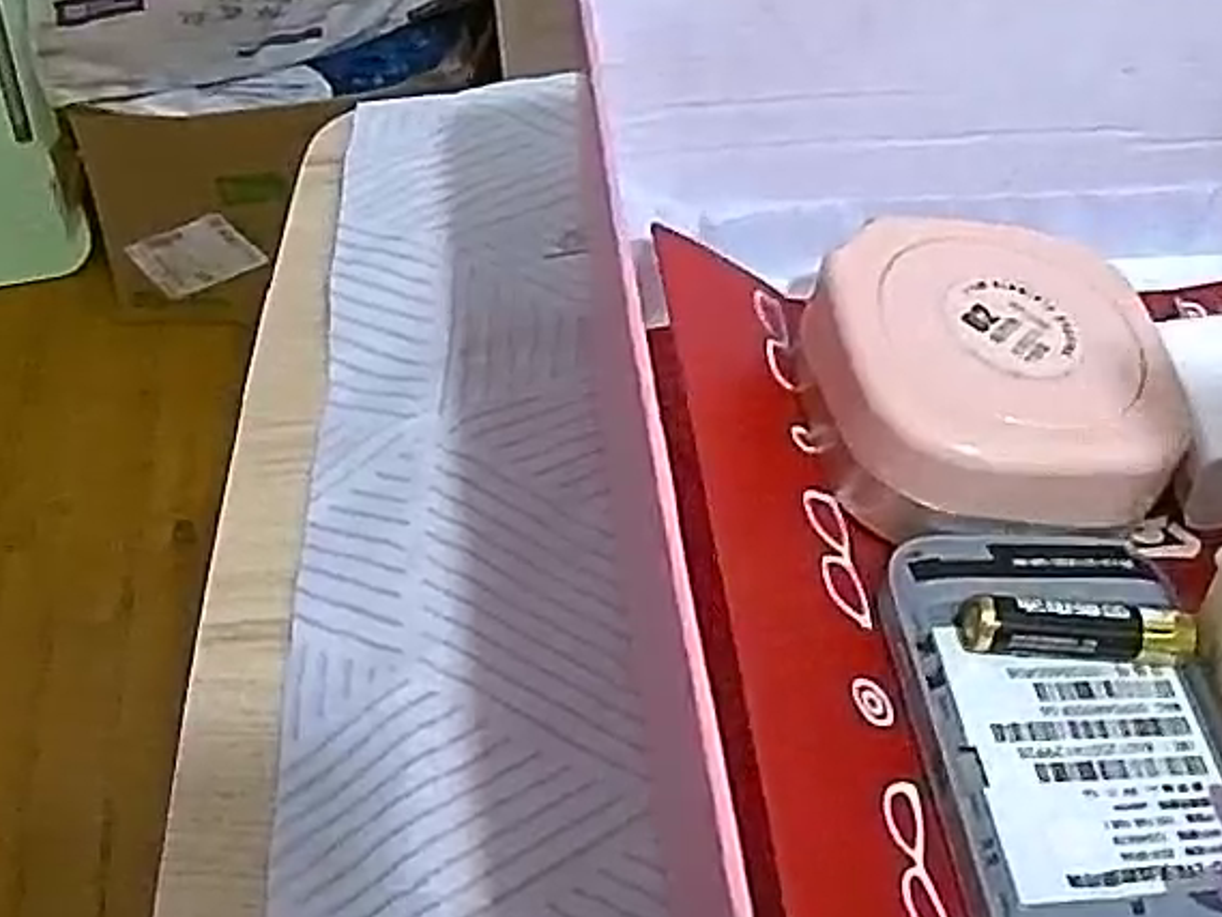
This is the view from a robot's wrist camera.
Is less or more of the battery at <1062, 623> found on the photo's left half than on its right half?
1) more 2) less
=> 2) less
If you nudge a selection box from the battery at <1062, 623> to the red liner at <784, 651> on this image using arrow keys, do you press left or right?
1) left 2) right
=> 1) left
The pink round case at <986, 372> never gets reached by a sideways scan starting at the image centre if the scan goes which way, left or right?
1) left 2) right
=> 1) left
